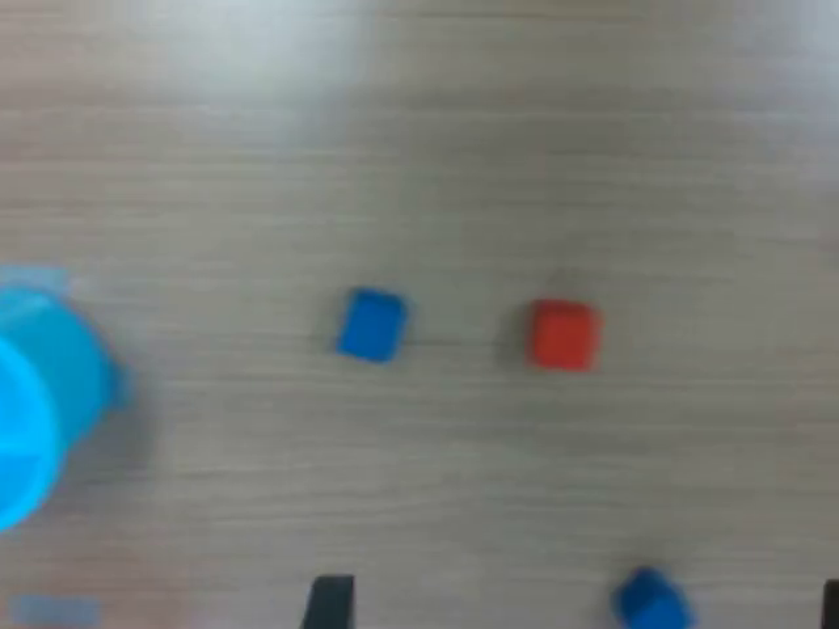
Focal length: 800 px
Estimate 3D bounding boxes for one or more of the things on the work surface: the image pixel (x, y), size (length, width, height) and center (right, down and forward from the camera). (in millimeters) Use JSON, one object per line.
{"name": "blue cube", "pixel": [375, 321], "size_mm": [28, 26, 28], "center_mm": [-20, 3, 366]}
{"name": "red cube", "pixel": [565, 334], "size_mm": [29, 28, 27], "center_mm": [65, 8, 366]}

